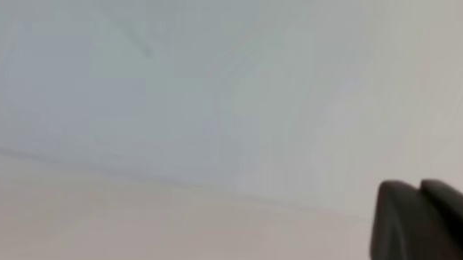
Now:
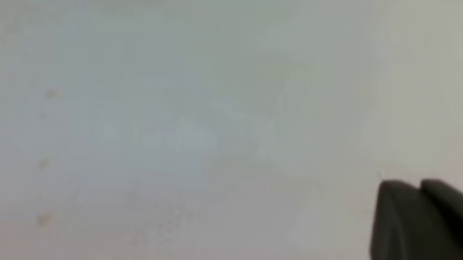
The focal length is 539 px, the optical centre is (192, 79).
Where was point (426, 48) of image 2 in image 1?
out of view
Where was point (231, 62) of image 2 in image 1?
out of view
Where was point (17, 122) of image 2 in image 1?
out of view
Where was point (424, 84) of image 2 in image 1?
out of view
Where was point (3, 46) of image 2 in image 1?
out of view
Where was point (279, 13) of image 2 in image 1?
out of view
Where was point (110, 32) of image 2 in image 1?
out of view
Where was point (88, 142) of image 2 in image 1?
out of view
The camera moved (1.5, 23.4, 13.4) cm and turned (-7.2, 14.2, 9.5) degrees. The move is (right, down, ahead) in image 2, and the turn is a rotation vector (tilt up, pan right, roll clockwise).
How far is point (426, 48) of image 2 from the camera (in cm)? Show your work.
Same point in image 1: out of view, so can't triangulate
Depth by eye ≈ 21.0 cm
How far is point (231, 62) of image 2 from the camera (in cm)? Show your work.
Same point in image 1: out of view, so can't triangulate
Depth by eye ≈ 19.9 cm
